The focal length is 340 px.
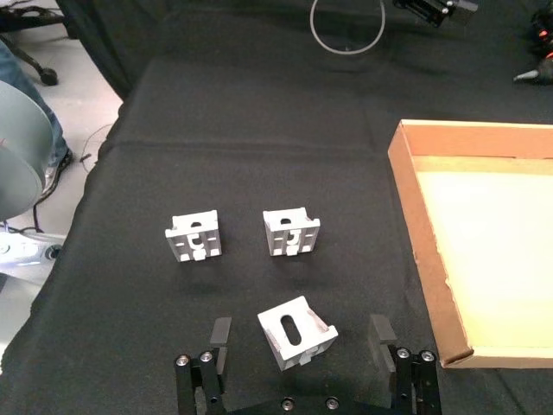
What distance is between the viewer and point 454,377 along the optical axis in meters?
0.224

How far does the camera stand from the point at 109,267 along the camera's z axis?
0.254m

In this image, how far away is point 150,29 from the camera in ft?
3.269

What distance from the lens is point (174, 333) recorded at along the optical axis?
23.0 centimetres

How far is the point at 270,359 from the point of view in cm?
22.4

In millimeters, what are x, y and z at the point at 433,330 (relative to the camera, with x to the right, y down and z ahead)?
(112, 87, 239)

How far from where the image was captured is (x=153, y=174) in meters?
0.306

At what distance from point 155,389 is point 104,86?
150.9 centimetres

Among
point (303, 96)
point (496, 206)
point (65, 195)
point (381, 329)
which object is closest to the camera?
point (381, 329)

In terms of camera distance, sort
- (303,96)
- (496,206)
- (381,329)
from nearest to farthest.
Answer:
(381,329) → (496,206) → (303,96)

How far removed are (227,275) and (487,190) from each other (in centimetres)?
25.2

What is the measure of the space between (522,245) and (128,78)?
1225 mm

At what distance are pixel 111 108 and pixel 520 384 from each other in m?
1.486

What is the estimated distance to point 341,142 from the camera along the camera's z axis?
0.340 meters

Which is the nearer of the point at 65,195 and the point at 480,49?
the point at 480,49

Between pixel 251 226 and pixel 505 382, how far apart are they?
0.684 feet

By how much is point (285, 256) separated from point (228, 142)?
132 millimetres

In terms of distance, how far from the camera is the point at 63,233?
40.83 inches

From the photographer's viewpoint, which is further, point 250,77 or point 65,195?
point 65,195

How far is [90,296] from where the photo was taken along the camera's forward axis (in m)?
0.241

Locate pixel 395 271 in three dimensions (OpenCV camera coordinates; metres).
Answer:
(0.093, 0.049, 0.265)

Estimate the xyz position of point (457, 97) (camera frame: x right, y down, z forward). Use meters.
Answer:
(0.212, -0.129, 0.393)

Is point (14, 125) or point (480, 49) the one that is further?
point (480, 49)
